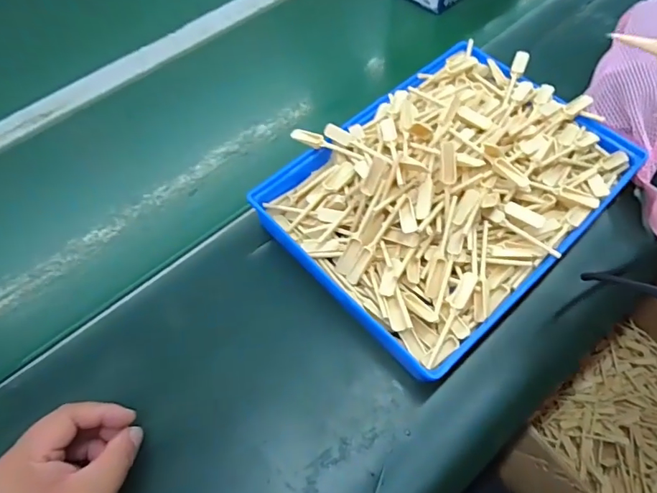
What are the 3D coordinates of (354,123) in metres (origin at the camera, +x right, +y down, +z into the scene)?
(0.027, -0.126, 0.474)

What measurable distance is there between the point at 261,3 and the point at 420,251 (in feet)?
1.522

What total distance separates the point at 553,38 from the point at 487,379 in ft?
1.580

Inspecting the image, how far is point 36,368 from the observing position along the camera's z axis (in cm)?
38.4

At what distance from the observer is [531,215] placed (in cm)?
40.0

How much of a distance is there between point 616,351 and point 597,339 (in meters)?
0.039

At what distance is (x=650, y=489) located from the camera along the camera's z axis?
73.4 centimetres

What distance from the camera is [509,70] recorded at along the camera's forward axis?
49.6 centimetres

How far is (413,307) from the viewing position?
0.378m

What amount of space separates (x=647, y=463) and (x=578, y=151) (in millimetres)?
613

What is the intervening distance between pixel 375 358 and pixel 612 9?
0.575 meters

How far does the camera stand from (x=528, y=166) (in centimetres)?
43.2

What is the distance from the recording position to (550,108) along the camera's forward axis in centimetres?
46.0

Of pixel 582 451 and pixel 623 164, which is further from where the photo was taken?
pixel 582 451

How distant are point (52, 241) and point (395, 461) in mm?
747

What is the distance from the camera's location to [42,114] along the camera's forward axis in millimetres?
551

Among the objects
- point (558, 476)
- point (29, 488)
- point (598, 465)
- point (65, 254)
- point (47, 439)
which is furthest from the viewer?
point (65, 254)

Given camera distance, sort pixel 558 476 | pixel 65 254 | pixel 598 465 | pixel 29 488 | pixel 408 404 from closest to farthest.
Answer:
pixel 29 488 < pixel 408 404 < pixel 558 476 < pixel 598 465 < pixel 65 254

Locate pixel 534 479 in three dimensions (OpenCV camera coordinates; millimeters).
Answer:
(240, 272, 530)

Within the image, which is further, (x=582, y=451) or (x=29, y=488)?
(x=582, y=451)

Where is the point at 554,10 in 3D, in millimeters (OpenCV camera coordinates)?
(316, -330, 646)

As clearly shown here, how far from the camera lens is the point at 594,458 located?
0.726 m
